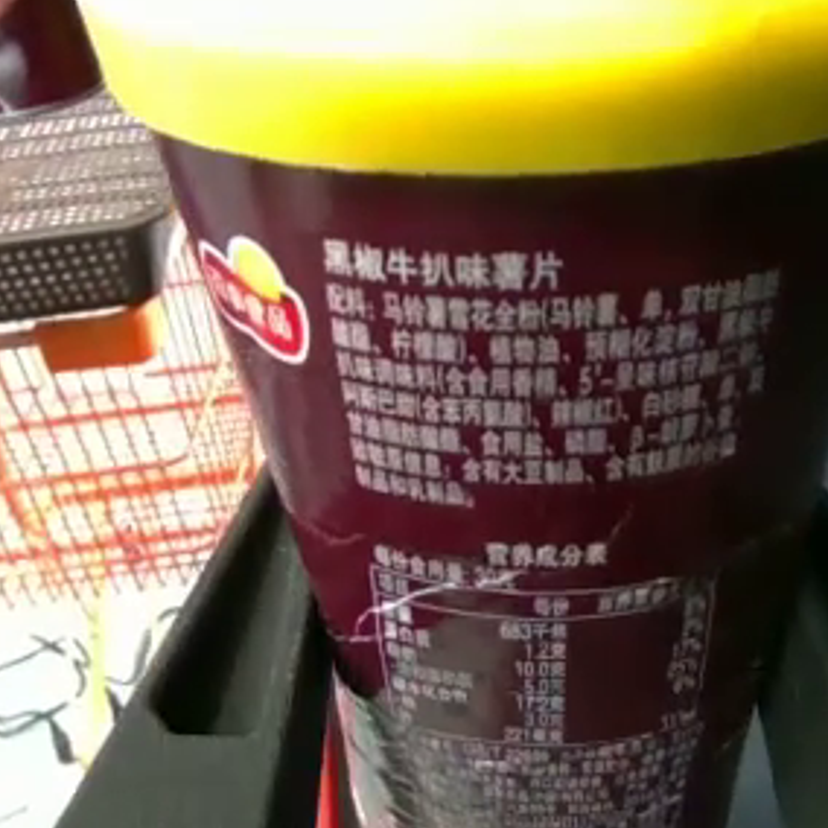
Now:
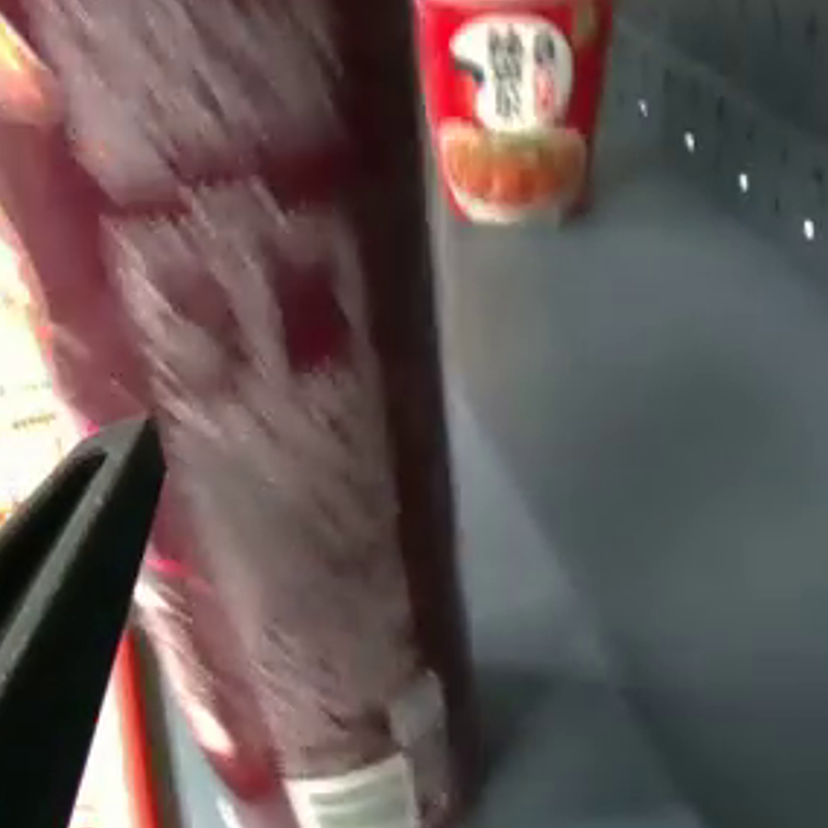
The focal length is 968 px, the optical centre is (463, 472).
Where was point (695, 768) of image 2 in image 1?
out of view
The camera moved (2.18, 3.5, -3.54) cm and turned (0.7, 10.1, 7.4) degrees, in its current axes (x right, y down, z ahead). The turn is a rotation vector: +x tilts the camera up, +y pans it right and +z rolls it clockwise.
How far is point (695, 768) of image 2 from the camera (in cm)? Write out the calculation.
In image 1: out of view, so can't triangulate
Depth by eye ≈ 27.0 cm
